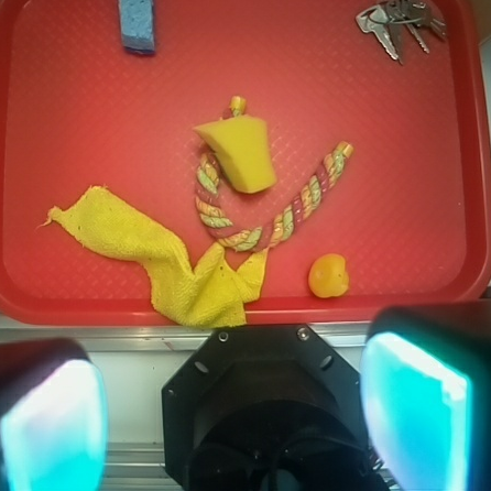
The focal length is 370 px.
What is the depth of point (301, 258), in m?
0.288
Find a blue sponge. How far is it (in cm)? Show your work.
Position in the image: (134, 9)
Edge pixels: (119, 11), (153, 10)
Apparent span = sqrt((153 - 119)^2 + (11 - 10)^2) = 34 px
Real span ≈ 2.7 cm
Depth = focal length * real span / apparent span = 370 * 2.7 / 34 = 29.4 cm
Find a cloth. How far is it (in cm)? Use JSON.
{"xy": [161, 261], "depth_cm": 25.9}
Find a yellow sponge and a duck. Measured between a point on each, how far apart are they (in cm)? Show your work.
Yellow sponge: at (239, 152), depth ≈ 25.0 cm
Duck: at (329, 277), depth ≈ 27.3 cm
Difference across the image ≈ 11.2 cm
Depth difference = 27.3 - 25.0 = 2.3 cm
Straight-line distance = sqrt(difference across the image^2 + depth difference^2) = sqrt(11.2^2 + 2.3^2) = 11.4 cm
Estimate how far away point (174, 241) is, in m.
0.254
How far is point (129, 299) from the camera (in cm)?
28.0
